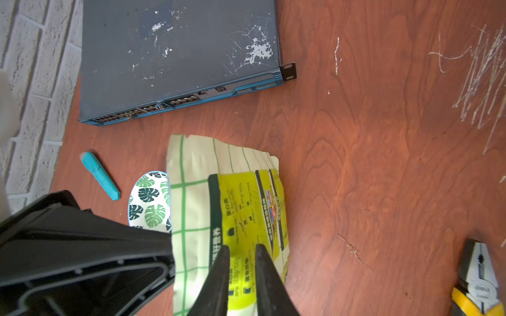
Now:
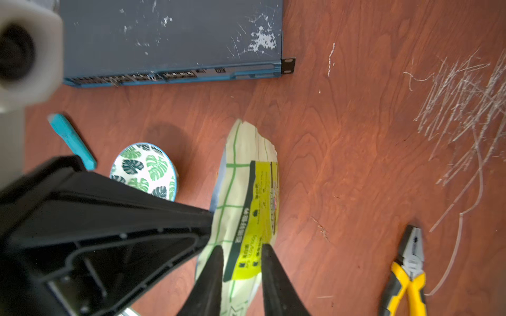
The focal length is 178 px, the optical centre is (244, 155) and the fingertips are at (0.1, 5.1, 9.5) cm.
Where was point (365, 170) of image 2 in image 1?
[397, 174]
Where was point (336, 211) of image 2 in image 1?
[367, 226]
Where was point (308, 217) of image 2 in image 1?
[334, 235]
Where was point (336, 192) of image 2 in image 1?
[363, 203]
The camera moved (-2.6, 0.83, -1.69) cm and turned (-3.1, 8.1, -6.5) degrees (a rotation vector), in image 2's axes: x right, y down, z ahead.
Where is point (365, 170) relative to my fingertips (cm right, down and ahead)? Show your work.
In image 1: (397, 174)
Lens distortion: small
With the camera's turn undone = (397, 174) rotated by (3.1, -8.1, 6.5) degrees = (355, 177)
Shift in x = 355 - 365 = -10 px
Pixels from centre = 355 - 244 = 111 px
Depth = (focal length * move right - pixels from centre * move ahead) / shift = (178 * (-2.6) - 111 * (-1.69)) / (-10) = (-462.8 - (-187.59)) / (-10) = -275.21 / (-10) = 27.5 cm
Right of the camera: about 18.8 cm
Down from the camera: about 2.2 cm
From the fingertips = (right, down, depth) - fingertips = (18.8, 2.2, 27.5) - (0.1, 5.1, 9.5) = (18.7, -2.9, 18.0) cm
Between the fingers? no
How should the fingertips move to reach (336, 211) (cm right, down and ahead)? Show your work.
In image 1: (367, 226)
Lens distortion: small
With the camera's turn undone = (367, 226) rotated by (3.1, -8.1, 6.5) degrees = (324, 221)
Shift in x = 324 - 336 = -12 px
Pixels from centre = 324 - 244 = 80 px
Depth = (focal length * move right - pixels from centre * move ahead) / shift = (178 * (-2.6) - 80 * (-1.69)) / (-12) = (-462.8 - (-135.2)) / (-12) = -327.6 / (-12) = 27.3 cm
Right of the camera: about 14.2 cm
Down from the camera: about 8.1 cm
From the fingertips = (right, down, depth) - fingertips = (14.2, 8.1, 27.3) - (0.1, 5.1, 9.5) = (14.1, 3.0, 17.8) cm
Between the fingers? no
